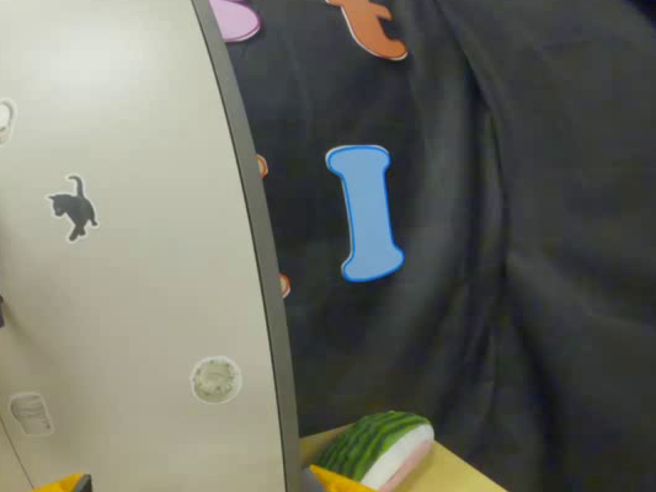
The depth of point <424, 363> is 33.7 inches.
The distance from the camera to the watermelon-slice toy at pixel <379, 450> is 19.1 inches.
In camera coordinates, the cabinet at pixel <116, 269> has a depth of 10.6 inches.
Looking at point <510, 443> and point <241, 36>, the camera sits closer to point <241, 36>.
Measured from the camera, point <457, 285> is 34.3 inches away.
